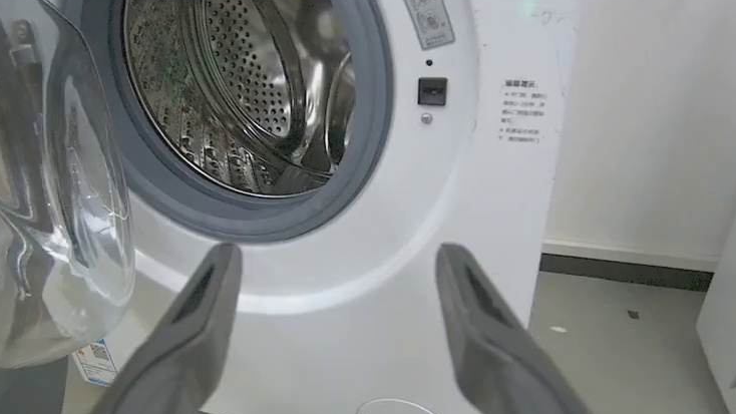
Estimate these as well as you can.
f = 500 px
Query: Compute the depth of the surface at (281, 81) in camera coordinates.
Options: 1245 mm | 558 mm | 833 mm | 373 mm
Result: 833 mm
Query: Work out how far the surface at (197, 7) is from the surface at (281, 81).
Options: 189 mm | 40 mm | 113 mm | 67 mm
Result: 189 mm
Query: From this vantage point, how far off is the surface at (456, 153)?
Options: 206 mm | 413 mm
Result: 413 mm
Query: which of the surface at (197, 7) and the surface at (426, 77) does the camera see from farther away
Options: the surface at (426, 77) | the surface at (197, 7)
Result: the surface at (197, 7)
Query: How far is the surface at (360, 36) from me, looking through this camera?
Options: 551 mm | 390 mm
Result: 390 mm
